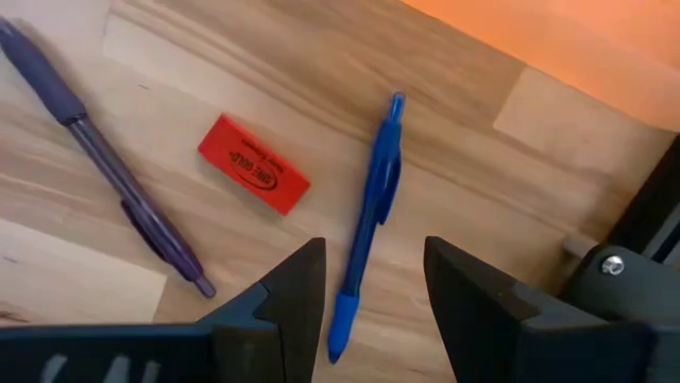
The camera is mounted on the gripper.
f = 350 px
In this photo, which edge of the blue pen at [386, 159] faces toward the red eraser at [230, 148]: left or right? left
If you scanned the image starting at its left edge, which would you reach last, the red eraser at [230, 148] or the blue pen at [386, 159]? the blue pen
